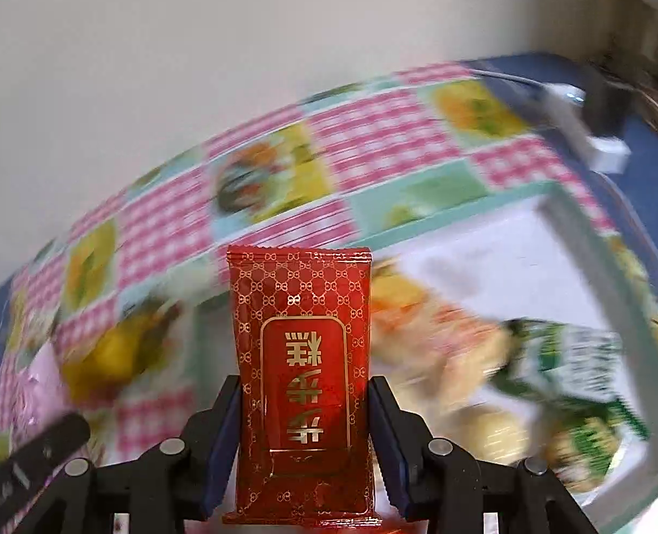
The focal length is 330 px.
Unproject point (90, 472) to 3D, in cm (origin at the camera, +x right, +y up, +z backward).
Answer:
(-5.6, -4.8, -5.2)

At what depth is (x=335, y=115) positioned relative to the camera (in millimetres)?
321

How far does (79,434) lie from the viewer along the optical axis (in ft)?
0.37

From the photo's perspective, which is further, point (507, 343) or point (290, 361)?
point (507, 343)

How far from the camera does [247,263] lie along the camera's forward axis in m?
0.12

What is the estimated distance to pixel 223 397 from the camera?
94 millimetres

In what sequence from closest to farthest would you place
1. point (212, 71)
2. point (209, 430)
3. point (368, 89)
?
point (209, 430), point (212, 71), point (368, 89)

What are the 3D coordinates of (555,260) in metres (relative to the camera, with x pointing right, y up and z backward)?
(0.159, 0.008, -0.195)

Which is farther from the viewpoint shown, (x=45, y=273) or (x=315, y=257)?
(x=45, y=273)

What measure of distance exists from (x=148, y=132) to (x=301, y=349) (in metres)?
0.35

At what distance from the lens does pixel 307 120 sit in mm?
326

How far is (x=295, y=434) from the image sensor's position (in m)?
0.10

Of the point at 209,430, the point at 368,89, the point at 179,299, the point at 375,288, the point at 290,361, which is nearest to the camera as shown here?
the point at 209,430

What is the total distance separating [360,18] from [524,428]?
0.40 meters

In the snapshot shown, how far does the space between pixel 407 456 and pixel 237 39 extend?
37.1 centimetres

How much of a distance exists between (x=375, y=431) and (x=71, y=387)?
255mm

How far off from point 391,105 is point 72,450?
1.240 feet

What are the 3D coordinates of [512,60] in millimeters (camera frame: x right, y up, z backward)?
(256, 287, -340)

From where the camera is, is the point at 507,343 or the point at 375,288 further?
the point at 375,288

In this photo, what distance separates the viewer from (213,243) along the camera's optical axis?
0.28 meters

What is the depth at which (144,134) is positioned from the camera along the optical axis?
0.33 meters

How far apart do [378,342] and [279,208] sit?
161 millimetres

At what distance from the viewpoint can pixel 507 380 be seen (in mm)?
149
